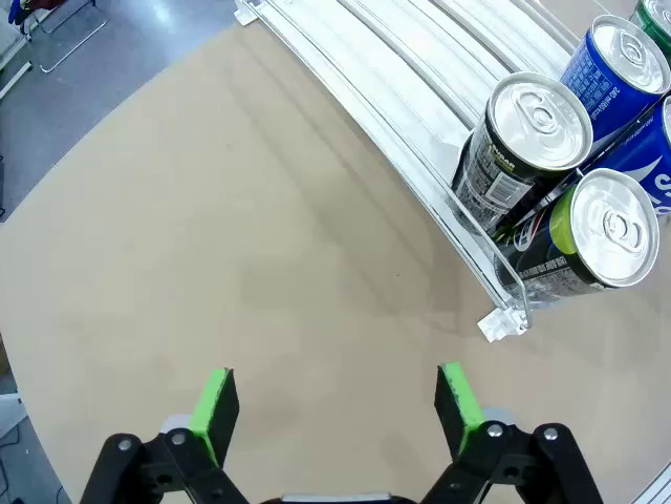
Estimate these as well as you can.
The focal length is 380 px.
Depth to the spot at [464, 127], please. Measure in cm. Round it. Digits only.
27

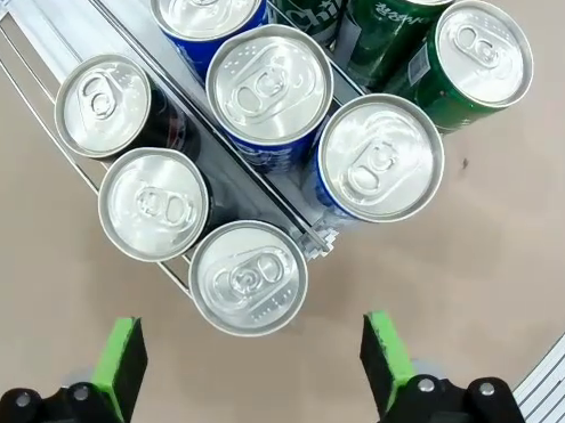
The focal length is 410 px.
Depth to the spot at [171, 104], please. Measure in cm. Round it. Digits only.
22

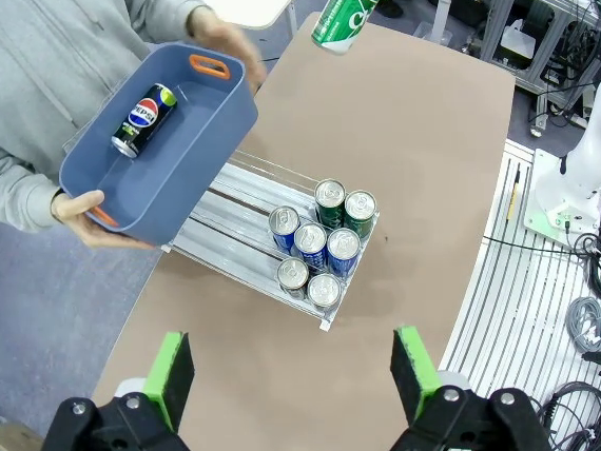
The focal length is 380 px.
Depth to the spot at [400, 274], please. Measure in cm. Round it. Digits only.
71

